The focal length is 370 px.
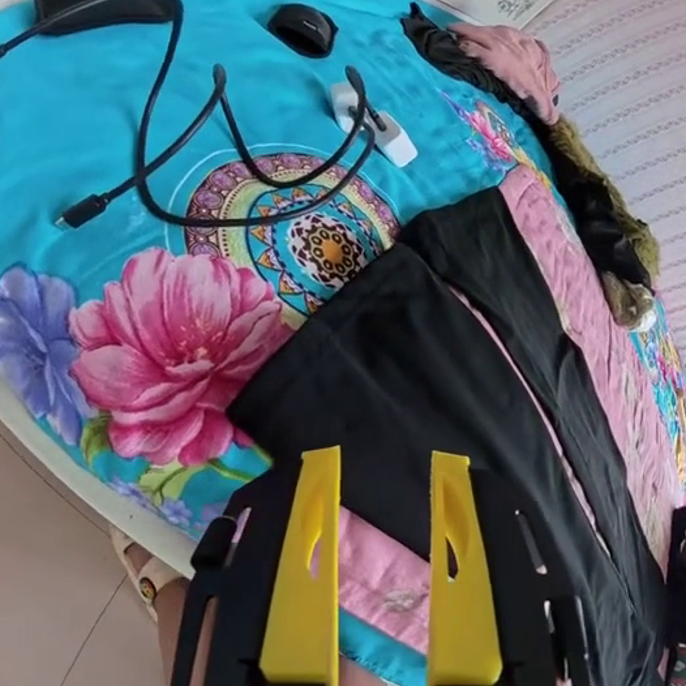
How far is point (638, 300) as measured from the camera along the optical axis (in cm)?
73.5

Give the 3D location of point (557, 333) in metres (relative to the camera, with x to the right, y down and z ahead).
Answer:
(0.309, -0.029, 0.486)

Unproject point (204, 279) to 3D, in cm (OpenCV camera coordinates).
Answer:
(-8.4, -4.1, 22.0)

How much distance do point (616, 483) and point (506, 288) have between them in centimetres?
38.8

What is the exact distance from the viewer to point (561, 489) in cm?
31.9

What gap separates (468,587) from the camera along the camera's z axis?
6.2 cm

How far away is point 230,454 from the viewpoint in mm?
201

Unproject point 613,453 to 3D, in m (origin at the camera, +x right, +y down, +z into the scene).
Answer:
(0.450, 0.158, 0.485)

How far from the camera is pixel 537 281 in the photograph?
492 millimetres

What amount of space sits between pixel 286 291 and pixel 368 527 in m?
0.162

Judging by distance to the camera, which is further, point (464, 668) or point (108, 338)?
point (108, 338)

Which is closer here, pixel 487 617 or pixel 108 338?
pixel 487 617

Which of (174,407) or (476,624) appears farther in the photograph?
(174,407)

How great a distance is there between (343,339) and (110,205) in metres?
0.178

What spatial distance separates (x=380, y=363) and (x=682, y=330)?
2465 millimetres

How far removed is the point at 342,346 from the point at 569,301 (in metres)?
0.505

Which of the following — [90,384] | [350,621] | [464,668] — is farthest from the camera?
[350,621]

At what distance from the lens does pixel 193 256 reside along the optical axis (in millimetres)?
223

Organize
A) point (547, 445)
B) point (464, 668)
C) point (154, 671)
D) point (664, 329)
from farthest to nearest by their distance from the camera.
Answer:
point (664, 329)
point (154, 671)
point (547, 445)
point (464, 668)

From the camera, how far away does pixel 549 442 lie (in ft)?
1.041

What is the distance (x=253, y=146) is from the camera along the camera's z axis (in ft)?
0.956

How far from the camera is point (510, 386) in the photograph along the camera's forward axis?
0.305m

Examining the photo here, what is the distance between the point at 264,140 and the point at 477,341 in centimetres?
25.0
